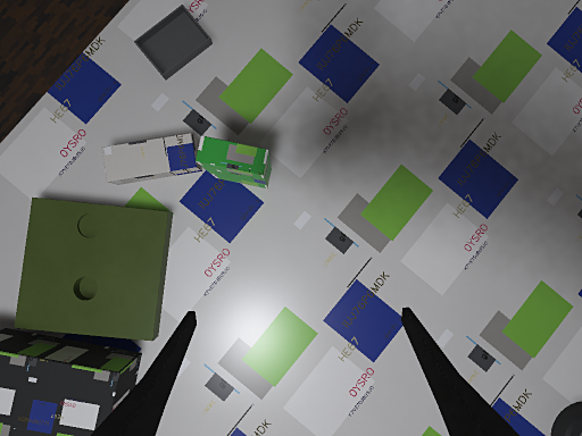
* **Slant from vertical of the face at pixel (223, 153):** 90 degrees
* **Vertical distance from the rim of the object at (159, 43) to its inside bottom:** 0.9 cm
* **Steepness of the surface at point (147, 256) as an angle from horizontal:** 0 degrees
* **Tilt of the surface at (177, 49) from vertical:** 90 degrees
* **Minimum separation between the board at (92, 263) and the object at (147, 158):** 2.6 cm
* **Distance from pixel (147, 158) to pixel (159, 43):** 14.9 cm
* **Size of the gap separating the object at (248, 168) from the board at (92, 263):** 6.6 cm
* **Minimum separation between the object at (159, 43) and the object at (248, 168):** 11.7 cm
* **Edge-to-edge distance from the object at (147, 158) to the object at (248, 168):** 1.8 cm
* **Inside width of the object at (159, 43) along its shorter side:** 5.0 cm
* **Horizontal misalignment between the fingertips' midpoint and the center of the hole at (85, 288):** 23.0 cm
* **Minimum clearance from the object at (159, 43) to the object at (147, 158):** 7.8 cm
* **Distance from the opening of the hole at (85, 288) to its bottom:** 1.1 cm
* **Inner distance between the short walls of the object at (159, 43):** 7.0 cm
